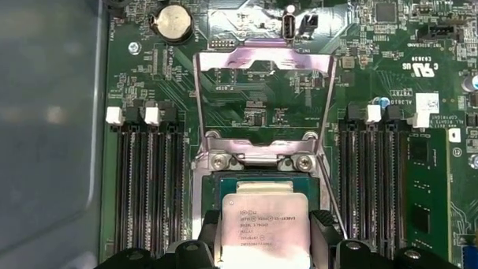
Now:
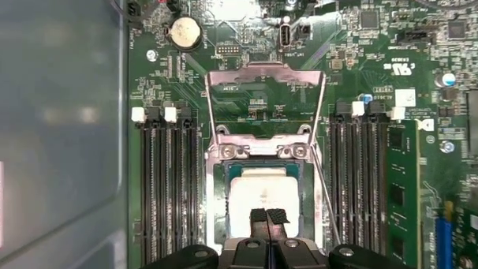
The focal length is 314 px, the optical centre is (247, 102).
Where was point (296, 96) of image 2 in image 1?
[301, 99]
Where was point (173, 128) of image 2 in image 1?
[155, 133]
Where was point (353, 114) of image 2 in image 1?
[368, 120]
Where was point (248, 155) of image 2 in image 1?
[242, 166]
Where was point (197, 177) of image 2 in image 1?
[182, 191]
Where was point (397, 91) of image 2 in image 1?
[418, 94]
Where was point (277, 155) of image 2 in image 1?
[277, 166]
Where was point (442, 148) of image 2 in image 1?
[472, 163]
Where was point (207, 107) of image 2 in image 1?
[196, 109]
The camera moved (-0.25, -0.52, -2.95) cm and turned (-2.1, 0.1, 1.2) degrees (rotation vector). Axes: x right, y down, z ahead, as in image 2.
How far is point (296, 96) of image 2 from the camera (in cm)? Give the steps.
Match in image 1: (301, 99)
Lens distortion: small
With the camera's turn undone = (301, 99) rotated by (2.1, -0.1, -1.2) degrees = (300, 86)
Parallax in y = 86 - 96 = -10 px
Pixels from centre = 86 - 102 = -16 px
Depth = (focal length · move down - pixels from centre · move ahead) / parallax = (314 · (-0.52) - (-16) · (-2.95)) / (-10) = (-163.28 - 47.2) / (-10) = -210.48 / (-10) = 21.0 cm
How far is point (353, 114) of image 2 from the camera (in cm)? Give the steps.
Match in image 1: (368, 120)
Lens distortion: small
With the camera's turn undone = (368, 120) rotated by (2.1, -0.1, -1.2) degrees = (367, 106)
Parallax in x = 367 - 353 = 14 px
Pixels from centre = 367 - 247 = 120 px
Depth = (focal length · move right - pixels from centre · move ahead) / parallax = (314 · (-0.25) - 120 · (-2.95)) / 14 = (-78.5 - (-354)) / 14 = 275.5 / 14 = 19.7 cm
